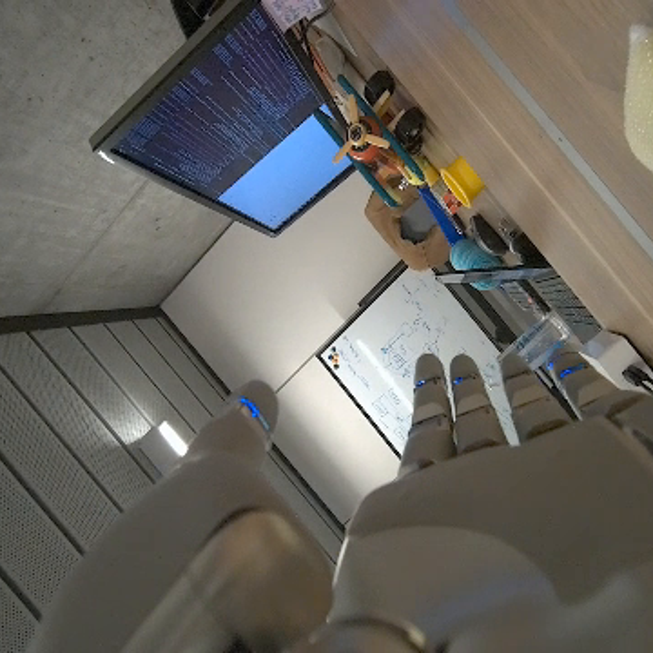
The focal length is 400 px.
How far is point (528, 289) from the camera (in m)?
1.043
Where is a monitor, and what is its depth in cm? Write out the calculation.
Pixel: (218, 133)
Endpoints: (180, 193), (310, 64)
Size in pixels = √((310 - 180)² + (193 - 64)²) = 183 px
Actual size ≈ 36.1 cm
Depth = focal length × actual size / size in pixels = 400 × 36.1 / 183 = 78.9 cm
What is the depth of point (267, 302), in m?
2.453
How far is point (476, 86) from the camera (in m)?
0.376
